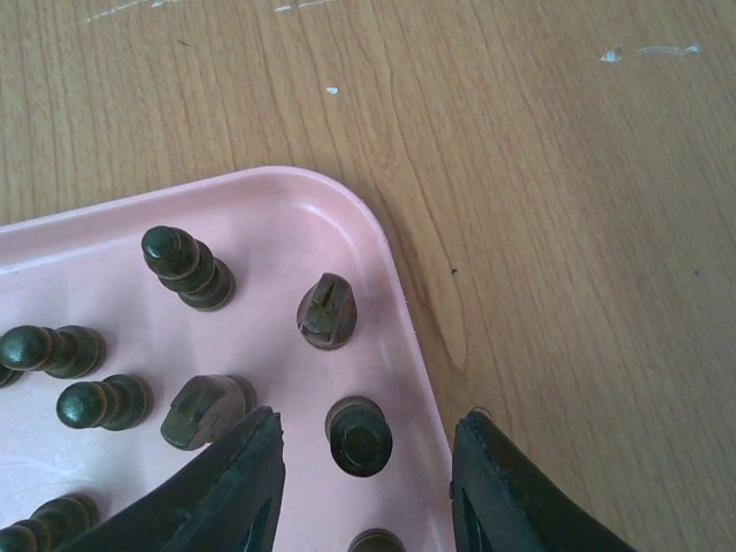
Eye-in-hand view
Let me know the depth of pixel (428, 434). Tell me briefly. 0.128 meters or so.
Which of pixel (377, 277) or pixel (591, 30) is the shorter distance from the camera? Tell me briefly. Pixel (377, 277) is closest.
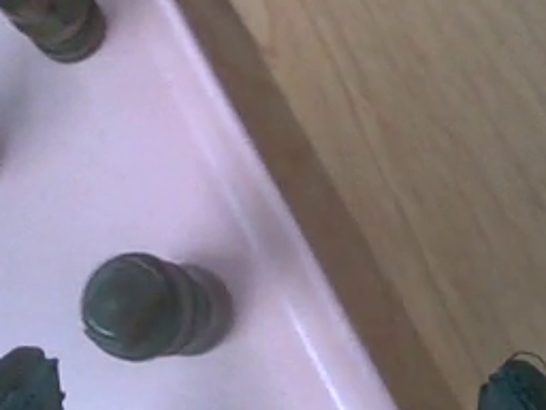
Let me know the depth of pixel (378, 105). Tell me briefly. 0.175 meters or so.
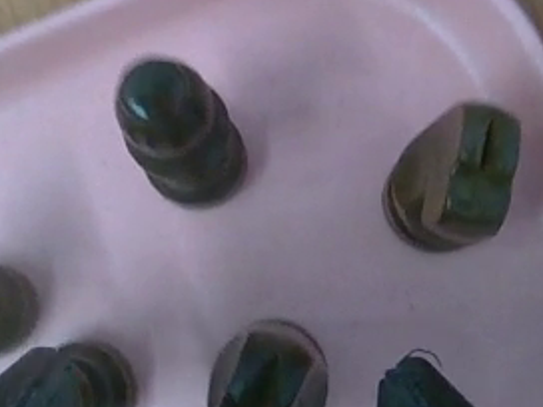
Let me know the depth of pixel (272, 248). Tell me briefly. 0.129 meters or so.
